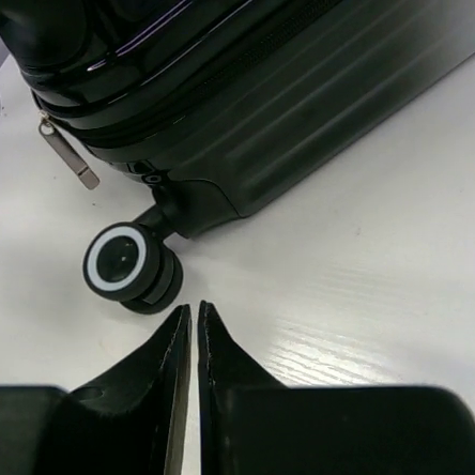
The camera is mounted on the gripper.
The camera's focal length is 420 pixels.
the luggage @ column 218, row 102 left/right of gripper = right
the dark zipper @ column 273, row 32 L/R of the jaws = right
the dark zipper @ column 273, row 32 along-axis offset from the jaw tips = 12.7 cm
